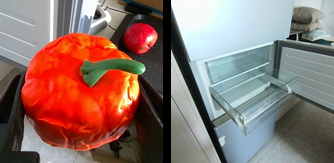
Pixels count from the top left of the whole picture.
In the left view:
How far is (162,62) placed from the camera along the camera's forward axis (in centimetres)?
48.3

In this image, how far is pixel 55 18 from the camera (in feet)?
1.011

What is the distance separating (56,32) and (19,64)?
17.9 cm

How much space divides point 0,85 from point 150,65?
3.777 feet

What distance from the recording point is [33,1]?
0.280 meters

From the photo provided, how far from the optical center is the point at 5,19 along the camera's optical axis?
0.330 m

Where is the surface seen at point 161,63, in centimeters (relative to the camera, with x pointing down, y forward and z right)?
(-4.9, 48.0, 22.2)

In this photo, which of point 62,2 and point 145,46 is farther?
point 145,46

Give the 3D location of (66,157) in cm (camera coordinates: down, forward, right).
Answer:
(51.3, 110.4, -10.1)

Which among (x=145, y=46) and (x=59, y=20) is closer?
(x=59, y=20)

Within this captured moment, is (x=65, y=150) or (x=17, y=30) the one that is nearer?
(x=17, y=30)

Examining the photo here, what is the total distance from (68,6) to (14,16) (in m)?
0.115

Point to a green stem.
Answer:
[112, 66]

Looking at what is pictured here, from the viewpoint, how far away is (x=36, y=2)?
0.280m

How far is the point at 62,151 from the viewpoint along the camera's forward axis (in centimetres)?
110.5

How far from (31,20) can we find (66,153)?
100.7 cm

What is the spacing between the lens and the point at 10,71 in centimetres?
126.7

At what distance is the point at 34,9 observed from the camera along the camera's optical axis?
0.292 m
